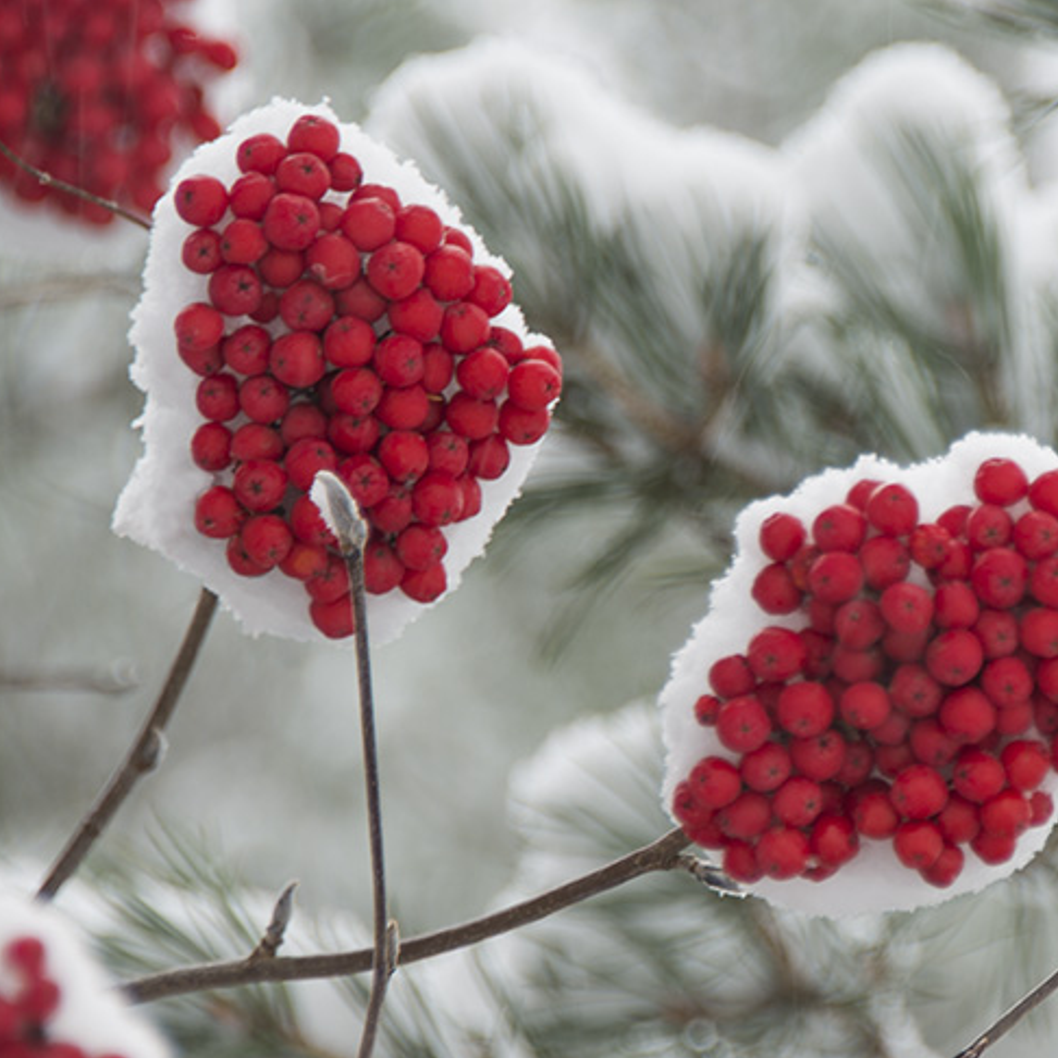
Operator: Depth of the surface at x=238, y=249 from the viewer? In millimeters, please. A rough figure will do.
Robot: The scene depth at the surface at x=238, y=249 is 363 millimeters.
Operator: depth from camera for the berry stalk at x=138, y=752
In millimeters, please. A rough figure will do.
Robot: The image puts the berry stalk at x=138, y=752 at a depth of 401 millimeters.
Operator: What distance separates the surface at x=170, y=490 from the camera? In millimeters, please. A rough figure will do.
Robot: The distance between the lens and the surface at x=170, y=490 is 372 millimeters.
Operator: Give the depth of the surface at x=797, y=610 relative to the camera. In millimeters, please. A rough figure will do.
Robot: The surface at x=797, y=610 lies at roughly 375 millimeters from the camera.
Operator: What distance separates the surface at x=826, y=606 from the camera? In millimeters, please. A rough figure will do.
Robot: The camera sees the surface at x=826, y=606 at a depth of 370 millimeters.
